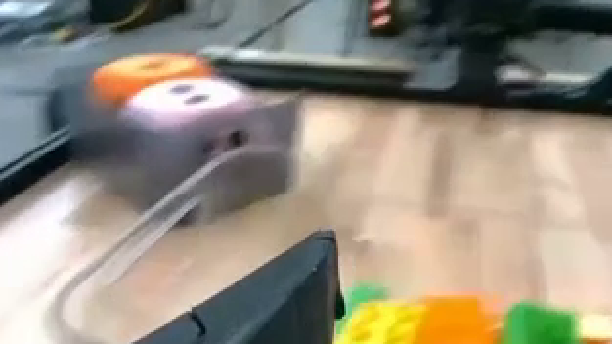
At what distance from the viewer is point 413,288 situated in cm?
41.0

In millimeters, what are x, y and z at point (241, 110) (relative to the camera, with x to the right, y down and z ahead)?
(-47, -48, 506)

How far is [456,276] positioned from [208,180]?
0.20m

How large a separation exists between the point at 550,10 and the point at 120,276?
2.996ft

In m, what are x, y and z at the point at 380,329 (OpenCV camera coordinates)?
(0.034, 0.071, 0.288)

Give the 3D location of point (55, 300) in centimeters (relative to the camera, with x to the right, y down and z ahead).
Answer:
(-14.6, 7.6, 41.8)

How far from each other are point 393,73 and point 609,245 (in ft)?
1.31

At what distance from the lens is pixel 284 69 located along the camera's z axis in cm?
82.1

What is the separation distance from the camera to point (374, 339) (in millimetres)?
283

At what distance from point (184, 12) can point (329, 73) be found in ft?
12.95

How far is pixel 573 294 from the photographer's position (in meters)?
0.39

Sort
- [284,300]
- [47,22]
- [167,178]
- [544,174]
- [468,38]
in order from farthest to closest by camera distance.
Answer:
[47,22] > [468,38] > [544,174] > [167,178] > [284,300]

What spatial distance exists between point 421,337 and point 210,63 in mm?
611

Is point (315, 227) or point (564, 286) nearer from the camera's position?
point (564, 286)

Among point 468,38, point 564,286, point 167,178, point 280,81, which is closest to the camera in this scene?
point 564,286

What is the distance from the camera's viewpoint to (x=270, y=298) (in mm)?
82

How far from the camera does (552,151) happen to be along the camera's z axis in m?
0.60

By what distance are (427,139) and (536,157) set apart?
0.11 meters

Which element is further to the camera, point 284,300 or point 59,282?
point 59,282

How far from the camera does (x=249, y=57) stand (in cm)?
85.0

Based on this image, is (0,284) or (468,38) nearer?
(0,284)

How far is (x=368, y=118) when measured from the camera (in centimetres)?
70.0

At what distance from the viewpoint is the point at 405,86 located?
746 mm
